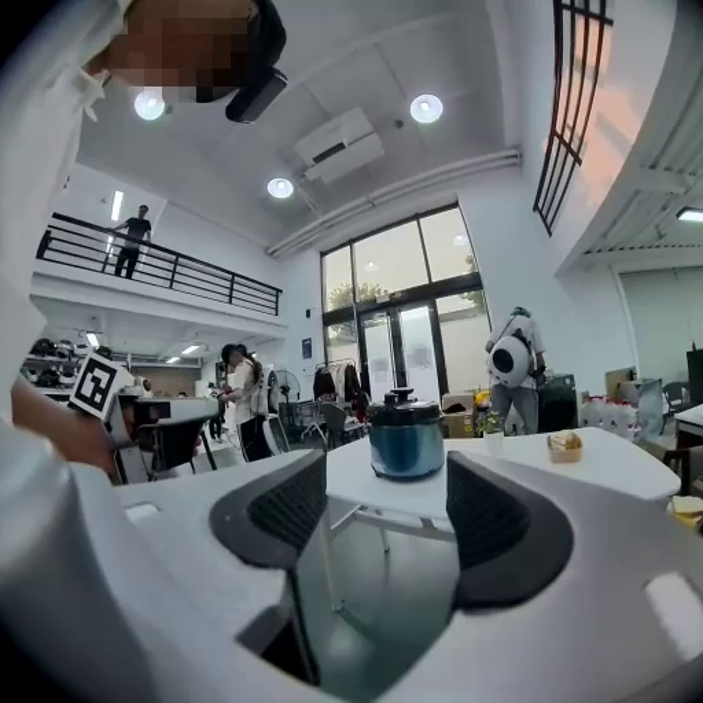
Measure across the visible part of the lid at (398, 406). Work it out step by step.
Real size ≈ 21.3 cm
Endpoints: (368, 408), (436, 405)
Size in the image = √((436 − 368)² + (408 − 405)²) = 68 px
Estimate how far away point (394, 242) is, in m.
4.364
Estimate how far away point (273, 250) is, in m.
5.026
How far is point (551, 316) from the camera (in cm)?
271.3
